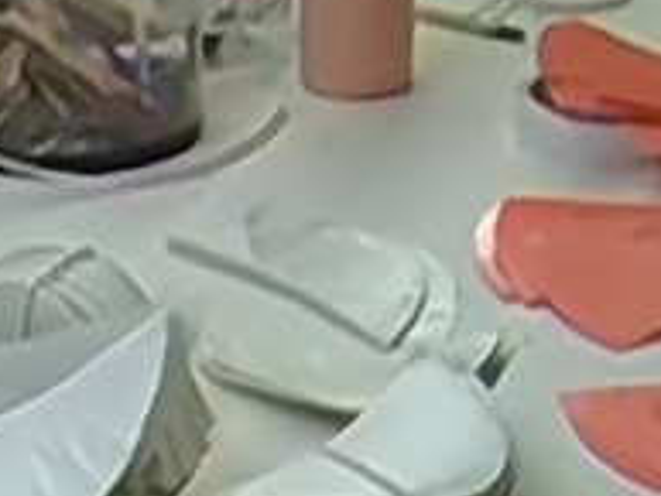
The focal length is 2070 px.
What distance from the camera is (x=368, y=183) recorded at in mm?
1137

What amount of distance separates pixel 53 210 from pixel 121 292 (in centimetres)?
22.5

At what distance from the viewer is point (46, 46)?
1.045 metres

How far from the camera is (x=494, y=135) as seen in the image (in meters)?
1.082

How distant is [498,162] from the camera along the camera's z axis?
107.5cm

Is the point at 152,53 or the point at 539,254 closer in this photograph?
the point at 539,254

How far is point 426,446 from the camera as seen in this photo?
2.541ft

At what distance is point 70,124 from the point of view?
1.061 meters

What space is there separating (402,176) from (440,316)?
0.734ft

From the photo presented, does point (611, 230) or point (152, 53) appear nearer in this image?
point (611, 230)

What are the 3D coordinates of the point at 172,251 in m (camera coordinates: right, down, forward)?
(-0.072, 0.002, 0.947)

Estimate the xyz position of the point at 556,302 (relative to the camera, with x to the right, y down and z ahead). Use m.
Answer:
(0.098, 0.024, 0.906)

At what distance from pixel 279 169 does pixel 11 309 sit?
0.902ft

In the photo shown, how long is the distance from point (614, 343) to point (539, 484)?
136mm

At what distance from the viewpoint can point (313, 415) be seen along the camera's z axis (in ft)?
2.630

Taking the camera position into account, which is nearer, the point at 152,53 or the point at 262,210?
the point at 262,210

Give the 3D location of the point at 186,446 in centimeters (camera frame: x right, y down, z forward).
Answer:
(-5.4, 7.5, 78.1)

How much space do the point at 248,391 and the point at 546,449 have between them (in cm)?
11.9

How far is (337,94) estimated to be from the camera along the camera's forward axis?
1.166 meters

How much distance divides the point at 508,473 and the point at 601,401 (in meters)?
0.105

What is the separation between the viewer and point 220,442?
0.817 meters
